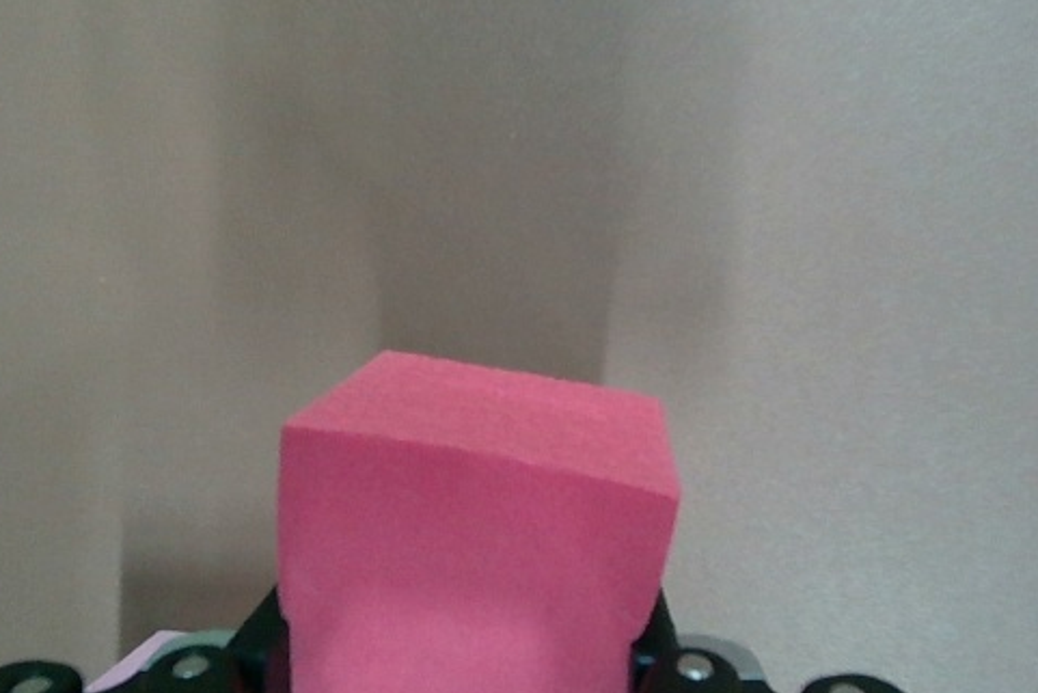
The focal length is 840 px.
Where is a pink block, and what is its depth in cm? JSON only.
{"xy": [480, 514], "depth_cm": 12.0}
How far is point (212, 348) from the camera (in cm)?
25.6
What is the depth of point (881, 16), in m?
0.22
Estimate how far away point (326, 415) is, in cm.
13.0
